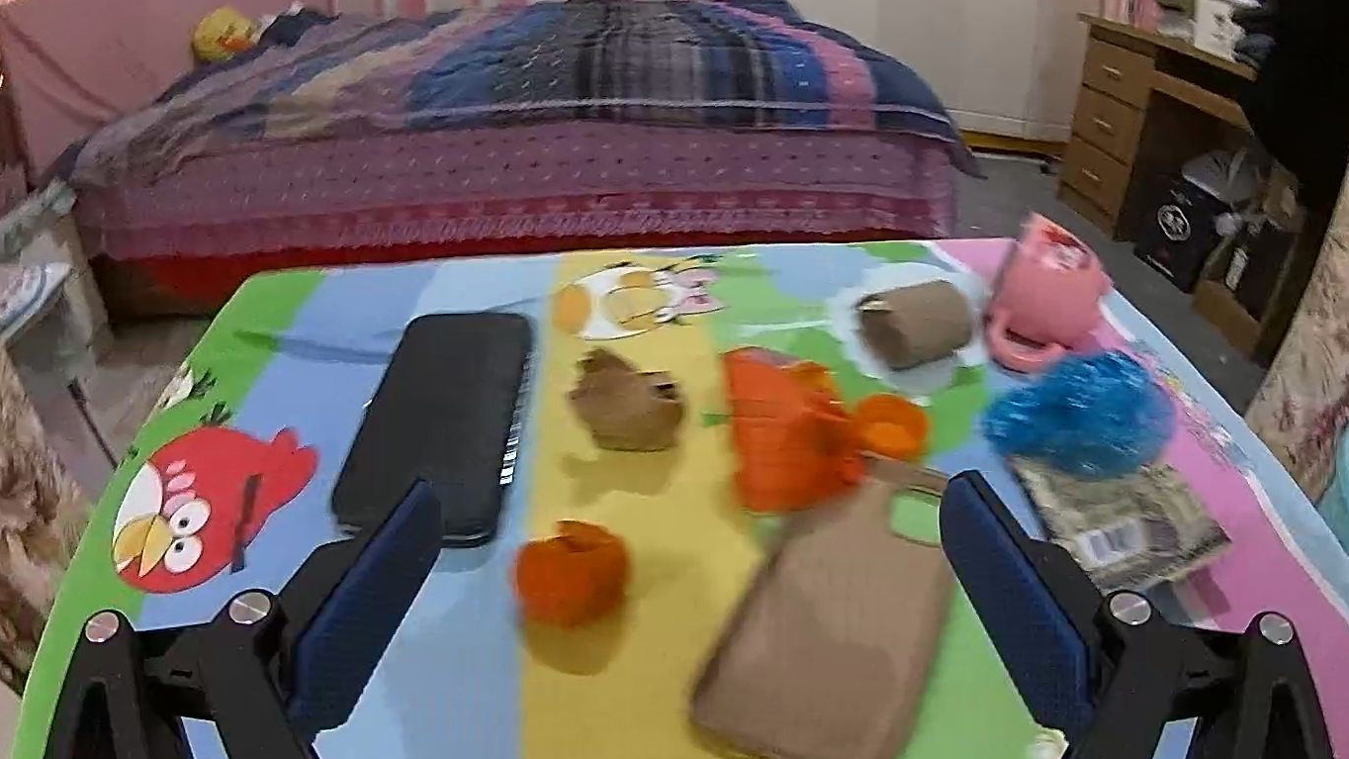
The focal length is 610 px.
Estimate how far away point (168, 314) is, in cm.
122.4
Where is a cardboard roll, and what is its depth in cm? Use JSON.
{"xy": [916, 325], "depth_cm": 32.5}
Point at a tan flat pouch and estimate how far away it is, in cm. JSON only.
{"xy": [832, 651], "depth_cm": 19.4}
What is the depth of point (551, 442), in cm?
28.7
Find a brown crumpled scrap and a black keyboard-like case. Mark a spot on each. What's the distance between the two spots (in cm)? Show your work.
Brown crumpled scrap: pixel (629, 411), depth ≈ 26.9 cm
Black keyboard-like case: pixel (446, 428), depth ≈ 27.1 cm
Difference in the image plane ≈ 8.9 cm
Depth difference = 27.1 - 26.9 = 0.2 cm
Total distance = sqrt(difference in the image plane^2 + depth difference^2) = sqrt(8.9^2 + 0.2^2) = 8.9 cm
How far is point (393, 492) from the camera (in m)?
0.237
